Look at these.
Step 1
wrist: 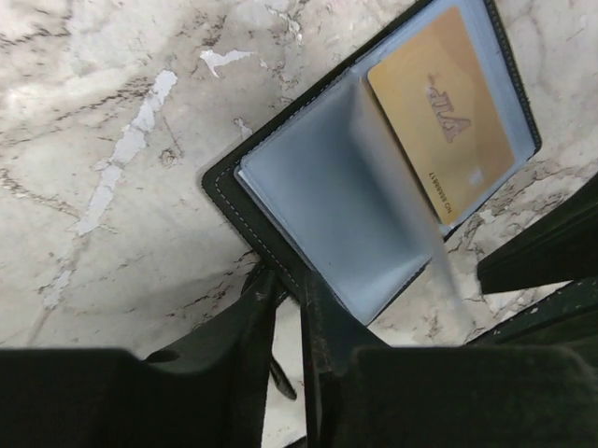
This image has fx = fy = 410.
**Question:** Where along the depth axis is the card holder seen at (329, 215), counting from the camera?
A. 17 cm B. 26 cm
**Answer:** A.

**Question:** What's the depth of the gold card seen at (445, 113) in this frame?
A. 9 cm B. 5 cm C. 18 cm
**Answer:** C.

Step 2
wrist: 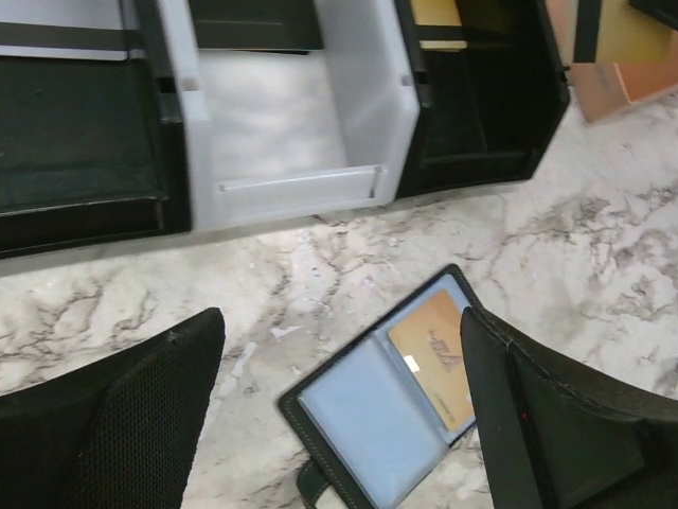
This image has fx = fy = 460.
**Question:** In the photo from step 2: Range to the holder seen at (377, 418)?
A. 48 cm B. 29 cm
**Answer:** B.

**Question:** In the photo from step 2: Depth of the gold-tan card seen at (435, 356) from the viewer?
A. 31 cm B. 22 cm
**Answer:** A.

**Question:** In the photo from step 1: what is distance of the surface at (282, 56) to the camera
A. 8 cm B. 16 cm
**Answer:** B.

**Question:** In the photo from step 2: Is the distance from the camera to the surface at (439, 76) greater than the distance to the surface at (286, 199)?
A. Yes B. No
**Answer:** A.

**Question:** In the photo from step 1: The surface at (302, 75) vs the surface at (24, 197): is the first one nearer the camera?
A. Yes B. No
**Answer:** B.

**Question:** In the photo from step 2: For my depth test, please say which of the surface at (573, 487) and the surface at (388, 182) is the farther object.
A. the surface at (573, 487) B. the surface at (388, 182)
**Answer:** B.

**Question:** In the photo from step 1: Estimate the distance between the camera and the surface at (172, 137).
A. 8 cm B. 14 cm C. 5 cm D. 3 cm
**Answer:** B.

